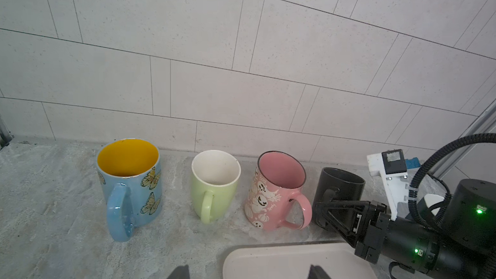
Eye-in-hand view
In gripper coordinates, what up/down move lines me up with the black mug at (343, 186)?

Down by 13.4 cm.

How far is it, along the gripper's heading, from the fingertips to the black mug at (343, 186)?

Around 25.4 cm.

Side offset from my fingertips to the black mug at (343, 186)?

Right by 17.5 cm.

